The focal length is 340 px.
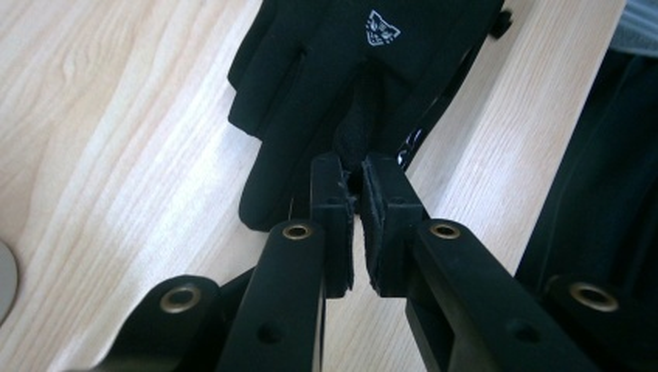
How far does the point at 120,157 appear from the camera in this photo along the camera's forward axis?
0.606 ft

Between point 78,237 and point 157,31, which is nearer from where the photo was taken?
point 78,237

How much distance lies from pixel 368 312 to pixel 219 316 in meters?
0.11

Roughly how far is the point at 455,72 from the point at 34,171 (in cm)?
22.7

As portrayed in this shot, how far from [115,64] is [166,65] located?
32mm

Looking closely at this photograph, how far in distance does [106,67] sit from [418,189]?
19.7cm

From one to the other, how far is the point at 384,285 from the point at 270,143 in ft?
0.26

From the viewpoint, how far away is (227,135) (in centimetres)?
18.7

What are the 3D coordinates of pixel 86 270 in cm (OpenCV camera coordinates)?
(-12.2, 4.3, 16.9)

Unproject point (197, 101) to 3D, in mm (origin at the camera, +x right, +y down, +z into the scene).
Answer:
(-75, -48, 193)

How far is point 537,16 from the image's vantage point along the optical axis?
207 mm

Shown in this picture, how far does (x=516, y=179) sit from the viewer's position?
0.18m

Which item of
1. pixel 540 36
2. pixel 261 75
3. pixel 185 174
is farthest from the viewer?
pixel 540 36

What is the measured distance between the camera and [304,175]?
0.455 ft

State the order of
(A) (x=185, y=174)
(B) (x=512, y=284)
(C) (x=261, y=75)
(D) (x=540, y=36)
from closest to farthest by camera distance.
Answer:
(B) (x=512, y=284), (C) (x=261, y=75), (A) (x=185, y=174), (D) (x=540, y=36)

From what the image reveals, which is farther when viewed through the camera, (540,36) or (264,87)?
(540,36)

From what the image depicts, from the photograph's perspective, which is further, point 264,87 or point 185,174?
point 185,174

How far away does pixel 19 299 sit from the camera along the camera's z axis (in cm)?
16.5

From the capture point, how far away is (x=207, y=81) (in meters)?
0.20

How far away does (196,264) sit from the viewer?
169 millimetres

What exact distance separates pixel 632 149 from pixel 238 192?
223 mm

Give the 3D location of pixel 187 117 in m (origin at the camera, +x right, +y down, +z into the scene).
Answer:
(-0.080, -0.039, 0.191)

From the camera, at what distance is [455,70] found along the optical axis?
15.5 centimetres
